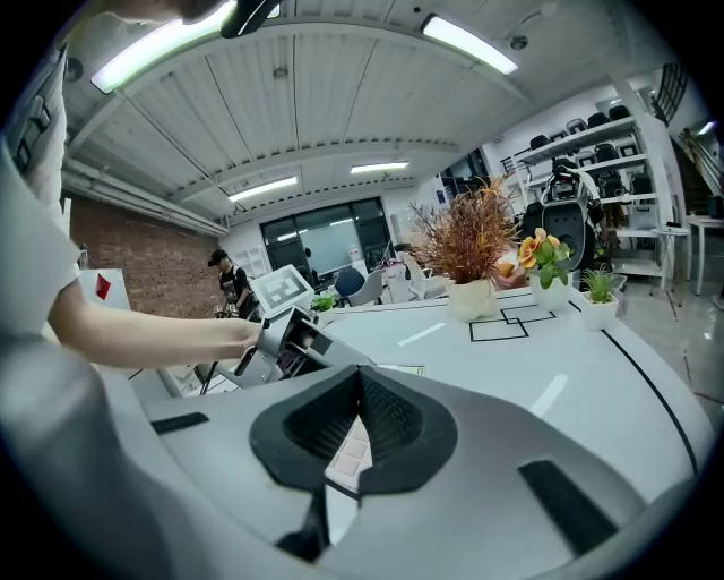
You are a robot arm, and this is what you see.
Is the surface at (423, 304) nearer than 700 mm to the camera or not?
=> yep
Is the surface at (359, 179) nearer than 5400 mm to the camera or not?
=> yep
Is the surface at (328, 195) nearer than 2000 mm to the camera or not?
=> nope
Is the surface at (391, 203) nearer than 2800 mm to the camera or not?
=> nope
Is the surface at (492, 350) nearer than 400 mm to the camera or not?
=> yep
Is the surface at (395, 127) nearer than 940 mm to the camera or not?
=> nope
